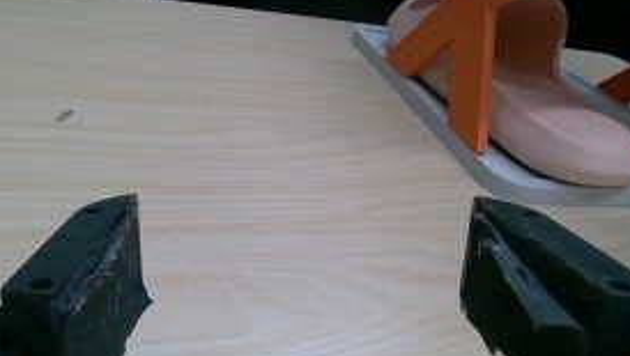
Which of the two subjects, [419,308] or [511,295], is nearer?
[511,295]

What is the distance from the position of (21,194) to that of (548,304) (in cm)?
20.9

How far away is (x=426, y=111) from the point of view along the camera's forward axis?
1.238 feet

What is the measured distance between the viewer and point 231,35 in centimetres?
42.2

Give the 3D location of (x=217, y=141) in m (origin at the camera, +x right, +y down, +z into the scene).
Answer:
(-0.056, -0.021, 0.283)

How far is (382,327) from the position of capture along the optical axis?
202 mm

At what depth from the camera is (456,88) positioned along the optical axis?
34.5 centimetres

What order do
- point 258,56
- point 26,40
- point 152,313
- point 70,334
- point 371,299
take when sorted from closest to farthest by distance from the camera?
point 70,334 → point 152,313 → point 371,299 → point 26,40 → point 258,56

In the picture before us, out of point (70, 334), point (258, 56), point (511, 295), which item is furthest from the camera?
point (258, 56)

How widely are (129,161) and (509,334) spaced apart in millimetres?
207

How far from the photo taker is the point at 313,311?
199 millimetres

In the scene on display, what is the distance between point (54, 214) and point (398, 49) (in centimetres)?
29.8

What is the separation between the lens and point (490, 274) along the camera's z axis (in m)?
0.09

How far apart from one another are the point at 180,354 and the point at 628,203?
1.025ft

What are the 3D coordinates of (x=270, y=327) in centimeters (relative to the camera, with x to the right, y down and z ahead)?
(-1.7, 5.7, 18.6)

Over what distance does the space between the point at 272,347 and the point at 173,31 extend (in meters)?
0.30

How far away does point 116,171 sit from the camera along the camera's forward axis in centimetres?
23.7

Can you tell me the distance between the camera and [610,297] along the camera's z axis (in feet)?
0.23

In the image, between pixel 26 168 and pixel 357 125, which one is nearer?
pixel 26 168

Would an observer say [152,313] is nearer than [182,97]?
Yes

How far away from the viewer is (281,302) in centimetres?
19.8

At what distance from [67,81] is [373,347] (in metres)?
0.24

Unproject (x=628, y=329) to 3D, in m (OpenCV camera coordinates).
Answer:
(0.042, 0.021, 0.071)
